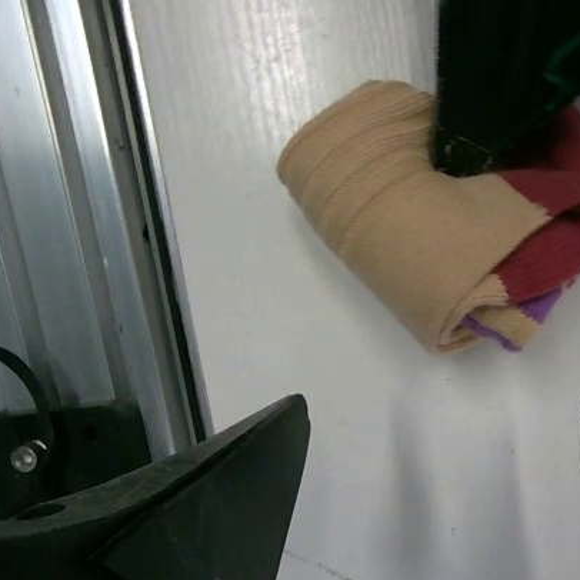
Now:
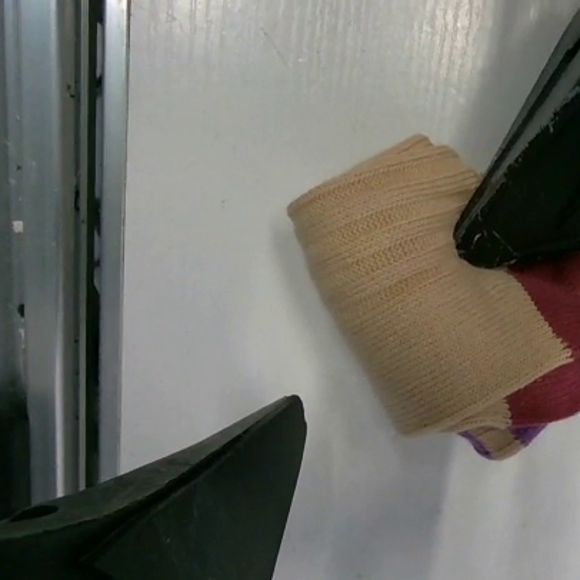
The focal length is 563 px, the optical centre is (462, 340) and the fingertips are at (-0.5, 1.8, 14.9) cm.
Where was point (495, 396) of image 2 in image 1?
[479, 270]
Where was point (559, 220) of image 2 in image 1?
[504, 100]
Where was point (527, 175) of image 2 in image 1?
[457, 65]
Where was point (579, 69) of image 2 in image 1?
out of view
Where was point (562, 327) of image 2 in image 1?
[537, 194]
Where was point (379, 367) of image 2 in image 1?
[381, 283]
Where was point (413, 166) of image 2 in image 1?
[363, 101]
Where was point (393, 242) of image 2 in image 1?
[357, 165]
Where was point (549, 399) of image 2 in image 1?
[544, 265]
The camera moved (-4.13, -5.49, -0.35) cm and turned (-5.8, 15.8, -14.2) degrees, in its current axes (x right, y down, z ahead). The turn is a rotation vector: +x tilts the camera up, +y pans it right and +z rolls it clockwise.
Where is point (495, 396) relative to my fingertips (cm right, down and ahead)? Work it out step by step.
In image 1: (479, 270)
Lens distortion: small
Corrected for the turn = (479, 270) rotated by (5.8, -15.8, 14.2) degrees = (346, 196)
Disparity in y = 196 - 396 = -200 px
Pixels from centre = 196 - 340 = -144 px
Depth = (focal length * move down - pixels from centre * move ahead) / disparity = (563 * (-5.49) - (-144) * (-0.35)) / (-200) = (-3090.87 - 50.4) / (-200) = -3141.27 / (-200) = 15.7 cm
Right of the camera = (x - centre x) * depth / focal length = (495 - 462) * 15.7 / 563 = 0.9 cm
Down from the camera = (y - centre y) * depth / focal length = (396 - 340) * 15.7 / 563 = 1.6 cm
Offset = (right, down, depth) - fingertips = (0.9, 1.6, 15.7) - (-0.5, 1.8, 14.9) = (1.4, -0.2, 0.8) cm
Would closing now pinch that exact spot? maybe
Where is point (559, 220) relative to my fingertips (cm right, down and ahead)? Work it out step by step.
In image 1: (504, 100)
Lens distortion: small
Corrected for the turn = (504, 100) rotated by (5.8, -15.8, 14.2) degrees = (416, 28)
Disparity in y = 28 - 220 = -192 px
Pixels from centre = 28 - 340 = -312 px
Depth = (focal length * move down - pixels from centre * move ahead) / disparity = (563 * (-5.49) - (-312) * (-0.35)) / (-192) = (-3090.87 - 109.2) / (-192) = -3200.07 / (-192) = 16.7 cm
Right of the camera = (x - centre x) * depth / focal length = (559 - 462) * 16.7 / 563 = 2.9 cm
Down from the camera = (y - centre y) * depth / focal length = (220 - 340) * 16.7 / 563 = -3.6 cm
Offset = (right, down, depth) - fingertips = (2.9, -3.6, 16.7) - (-0.5, 1.8, 14.9) = (3.4, -5.4, 1.8) cm
Would closing now pinch that exact spot? no
